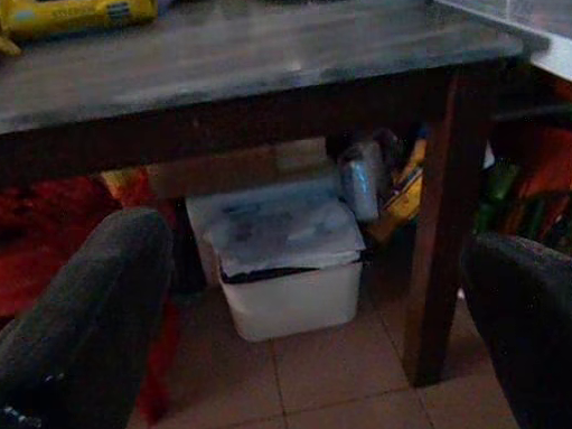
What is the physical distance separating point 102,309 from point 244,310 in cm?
92.8

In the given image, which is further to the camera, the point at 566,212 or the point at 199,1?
the point at 566,212

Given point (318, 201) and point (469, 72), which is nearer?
point (469, 72)

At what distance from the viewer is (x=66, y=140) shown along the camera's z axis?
480mm

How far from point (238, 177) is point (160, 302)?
0.977 metres

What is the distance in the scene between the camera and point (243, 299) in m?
0.947

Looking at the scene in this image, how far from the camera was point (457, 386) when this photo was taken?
0.922m

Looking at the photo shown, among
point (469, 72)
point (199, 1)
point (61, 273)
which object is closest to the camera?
point (61, 273)

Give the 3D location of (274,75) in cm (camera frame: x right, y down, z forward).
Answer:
(-1.2, -14.4, 46.7)

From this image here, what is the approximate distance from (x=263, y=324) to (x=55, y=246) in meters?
0.483

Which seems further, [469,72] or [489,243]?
[469,72]

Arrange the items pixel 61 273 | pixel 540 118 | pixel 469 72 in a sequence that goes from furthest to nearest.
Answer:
1. pixel 540 118
2. pixel 469 72
3. pixel 61 273

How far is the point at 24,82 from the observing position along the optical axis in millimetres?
531

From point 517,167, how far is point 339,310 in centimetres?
51.1

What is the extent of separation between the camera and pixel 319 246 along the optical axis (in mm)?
929

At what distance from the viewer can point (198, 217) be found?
3.473 ft

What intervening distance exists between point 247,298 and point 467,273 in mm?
870

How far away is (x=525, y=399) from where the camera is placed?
78 millimetres

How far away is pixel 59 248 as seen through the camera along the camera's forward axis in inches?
27.31

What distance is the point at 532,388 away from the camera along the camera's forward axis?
2.99 inches

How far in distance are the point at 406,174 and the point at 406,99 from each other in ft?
1.521

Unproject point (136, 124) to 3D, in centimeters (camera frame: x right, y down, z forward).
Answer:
(-16.1, -9.6, 48.5)

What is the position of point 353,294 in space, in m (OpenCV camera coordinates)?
(0.150, 0.177, 1.010)
